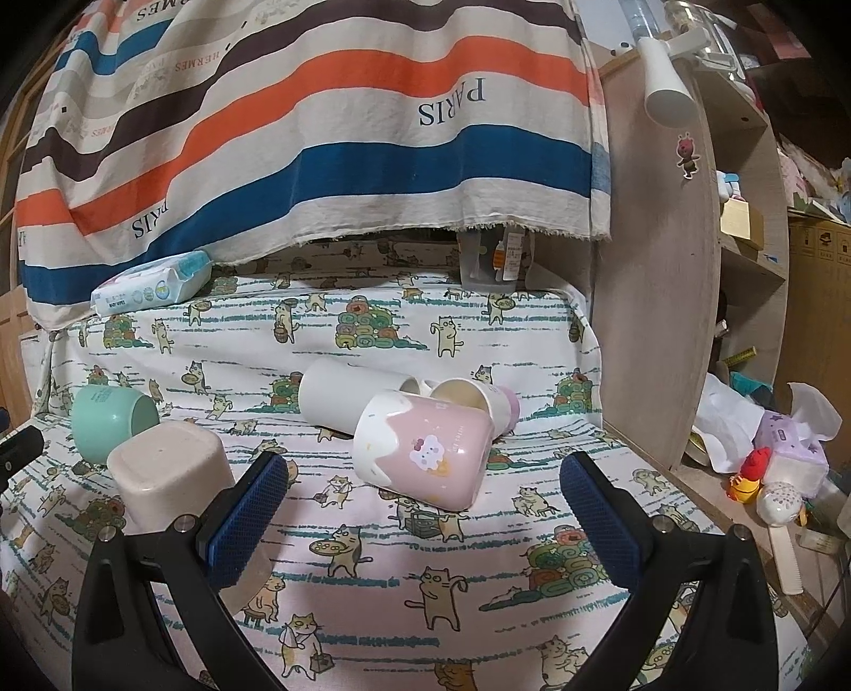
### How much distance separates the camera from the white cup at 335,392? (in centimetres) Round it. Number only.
32

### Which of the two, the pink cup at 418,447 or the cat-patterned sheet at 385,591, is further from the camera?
pink cup

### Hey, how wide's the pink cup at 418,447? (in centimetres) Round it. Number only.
10

